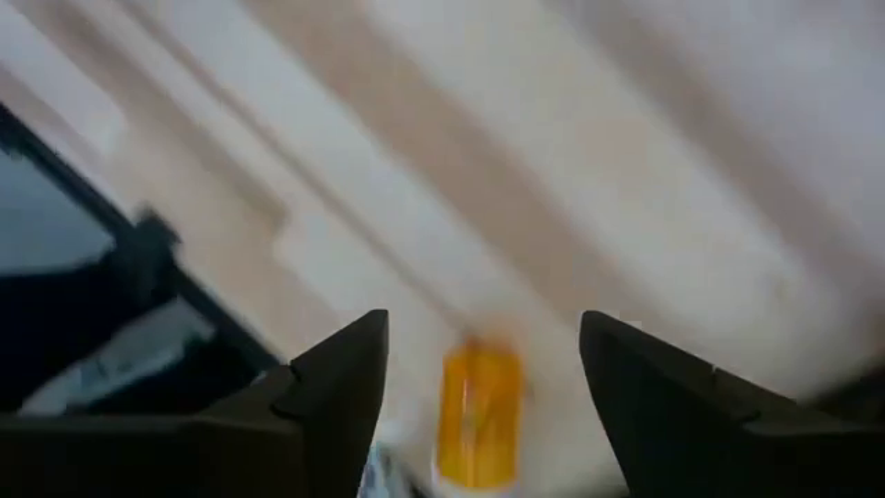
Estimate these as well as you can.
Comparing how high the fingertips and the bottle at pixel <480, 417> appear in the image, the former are higher.
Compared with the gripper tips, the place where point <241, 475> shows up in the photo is lower.
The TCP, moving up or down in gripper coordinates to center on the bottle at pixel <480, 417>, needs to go 4 in down.
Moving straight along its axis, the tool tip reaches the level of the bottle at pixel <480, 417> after 3 in.
